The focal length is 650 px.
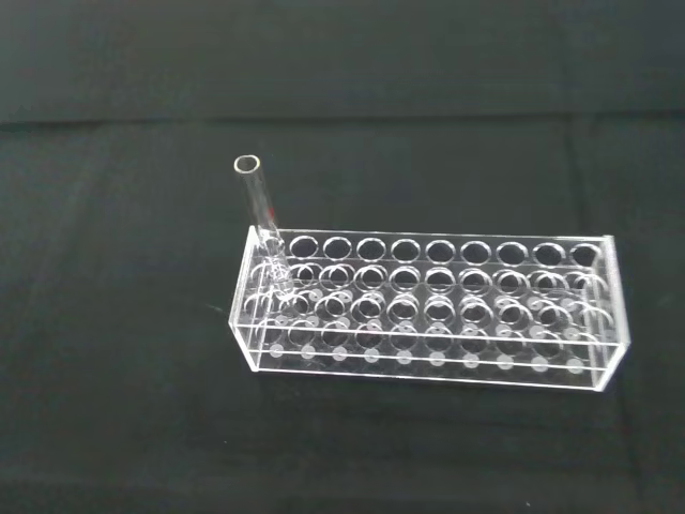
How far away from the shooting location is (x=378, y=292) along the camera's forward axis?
46.9 centimetres

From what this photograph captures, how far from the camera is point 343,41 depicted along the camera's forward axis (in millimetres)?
710

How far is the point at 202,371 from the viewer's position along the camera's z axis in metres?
0.495

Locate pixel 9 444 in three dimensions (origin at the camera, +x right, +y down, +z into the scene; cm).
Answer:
(-24.2, 13.5, 47.5)

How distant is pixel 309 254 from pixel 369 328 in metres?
0.069

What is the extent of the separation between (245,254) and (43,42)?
47.4cm

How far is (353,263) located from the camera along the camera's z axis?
46.1 centimetres

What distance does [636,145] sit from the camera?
58.7 cm

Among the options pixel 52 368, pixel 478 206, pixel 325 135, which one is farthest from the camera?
pixel 325 135

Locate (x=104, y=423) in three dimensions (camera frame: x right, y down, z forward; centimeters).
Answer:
(-17.5, 12.0, 47.8)

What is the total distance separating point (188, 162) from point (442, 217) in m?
0.248

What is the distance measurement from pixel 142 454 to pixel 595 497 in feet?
0.997

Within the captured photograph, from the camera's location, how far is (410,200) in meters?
0.573

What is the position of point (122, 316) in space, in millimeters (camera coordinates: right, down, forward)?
(-180, 47, 530)

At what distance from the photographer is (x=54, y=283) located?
556 mm

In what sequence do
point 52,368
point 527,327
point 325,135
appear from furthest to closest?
point 325,135, point 52,368, point 527,327

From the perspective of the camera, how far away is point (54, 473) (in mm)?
460

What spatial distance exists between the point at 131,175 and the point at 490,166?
1.097 ft

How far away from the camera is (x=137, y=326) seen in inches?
20.62

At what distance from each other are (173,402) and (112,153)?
0.279 m

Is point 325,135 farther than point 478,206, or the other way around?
point 325,135

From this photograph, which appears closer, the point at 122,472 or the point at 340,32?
the point at 122,472
